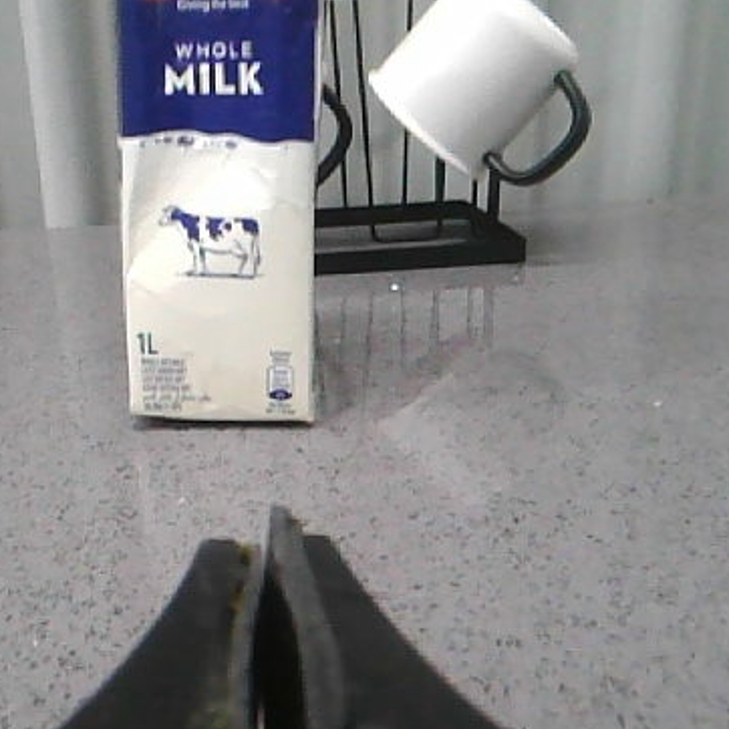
gripper aperture needed for the cup at (486,57) in metres? Just the number.
0.114

